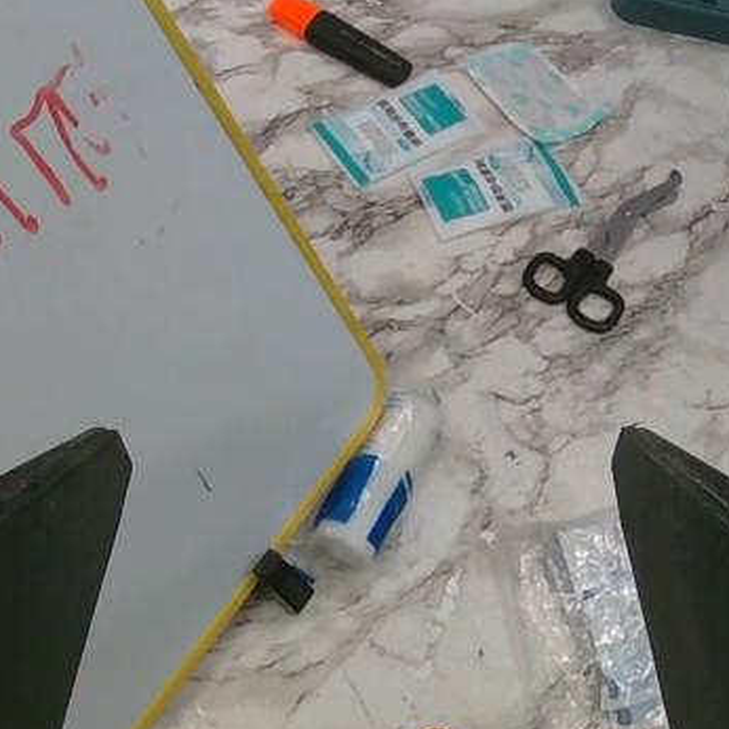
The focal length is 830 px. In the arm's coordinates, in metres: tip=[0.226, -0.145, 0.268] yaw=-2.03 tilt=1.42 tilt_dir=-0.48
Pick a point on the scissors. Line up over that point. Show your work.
Scissors: at (572, 281)
Going straight down, the gripper lands at: (317, 683)
Offset right in the picture ≈ 0.138 m
Offset up in the picture ≈ 0.223 m
Picture right, in the arm's axes = (cos(yaw), sin(yaw)) = (cos(-2.03), sin(-2.03)) = (-0.443, -0.896)
Picture up, in the arm's axes = (-sin(yaw), cos(yaw)) = (0.896, -0.443)
Move = offset right * picture right + offset up * picture up = 0.138 * (-0.443, -0.896) + 0.223 * (0.896, -0.443) = (0.139, -0.222) m
New position = tip + move = (0.226, -0.145) + (0.139, -0.222) = (0.365, -0.367) m
Distance to move = sqrt(0.139^2 + (-0.222)^2) = 0.262 m
Lined up before the move (within 0.02 m)? 0.262 >= 0.02, so no
